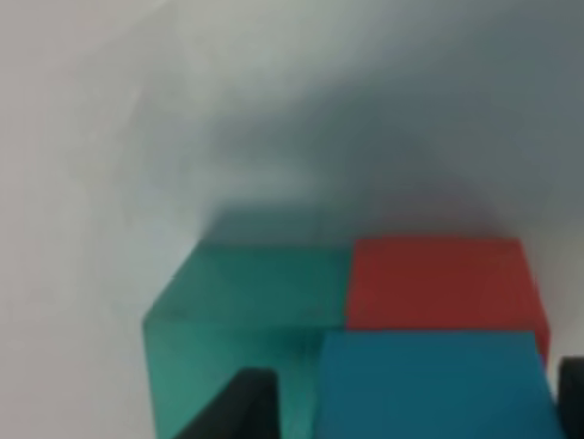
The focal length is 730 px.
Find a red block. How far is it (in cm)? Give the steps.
Position in the image: (412, 282)
Edges: (352, 271), (540, 301)
Size in the image = √((540 − 352)² + (301 − 271)²) = 190 px
Physical size ≈ 4.1 cm
Distance = focal length × physical size / size in the image = 730 × 4.1 / 190 = 15.8 cm
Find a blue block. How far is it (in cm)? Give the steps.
Position in the image: (434, 418)
Edges: (315, 419), (557, 419)
Size in the image = 557 − 315 = 242 px
Physical size ≈ 3.9 cm
Distance = focal length × physical size / size in the image = 730 × 3.9 / 242 = 11.8 cm
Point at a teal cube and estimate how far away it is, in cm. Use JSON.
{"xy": [237, 309], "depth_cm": 15.1}
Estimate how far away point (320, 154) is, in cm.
17.1
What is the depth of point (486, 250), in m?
0.171
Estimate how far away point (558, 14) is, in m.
0.158
